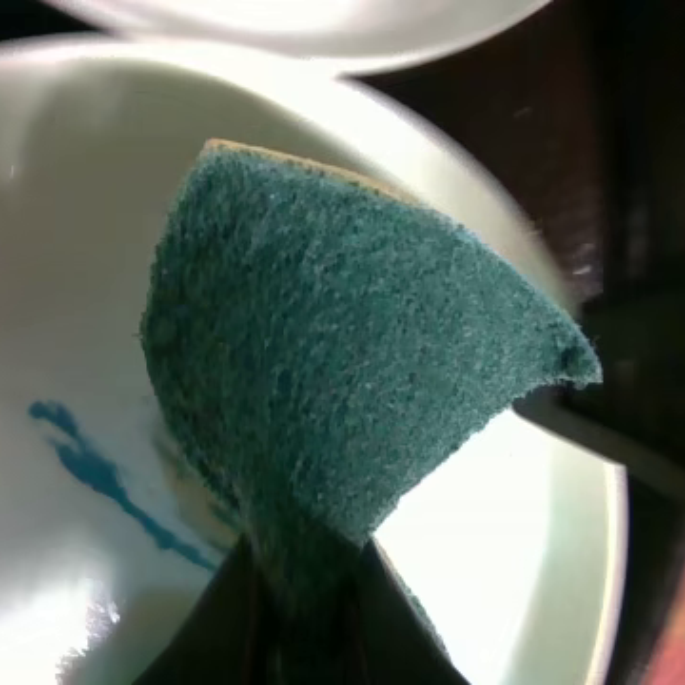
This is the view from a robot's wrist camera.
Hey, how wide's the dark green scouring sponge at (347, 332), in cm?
The real width of the dark green scouring sponge at (347, 332) is roughly 5.0 centimetres.
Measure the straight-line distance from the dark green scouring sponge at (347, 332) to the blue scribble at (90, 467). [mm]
Taking depth into account, the dark green scouring sponge at (347, 332) and the blue scribble at (90, 467) are 58 millimetres apart.
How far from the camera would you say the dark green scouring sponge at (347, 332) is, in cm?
The range from the camera to the dark green scouring sponge at (347, 332) is 8.5 centimetres.
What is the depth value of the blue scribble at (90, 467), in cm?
The range from the camera to the blue scribble at (90, 467) is 11.3 centimetres.
